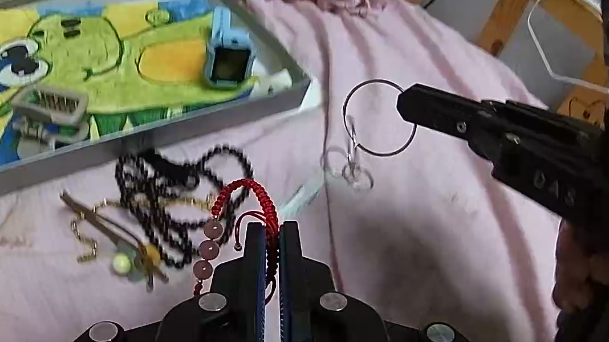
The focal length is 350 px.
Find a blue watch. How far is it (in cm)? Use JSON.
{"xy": [231, 51], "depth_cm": 29.0}
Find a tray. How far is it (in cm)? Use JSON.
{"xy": [38, 174], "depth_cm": 19.8}
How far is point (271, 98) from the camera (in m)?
0.290
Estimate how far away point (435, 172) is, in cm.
30.0
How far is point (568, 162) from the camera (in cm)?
9.1
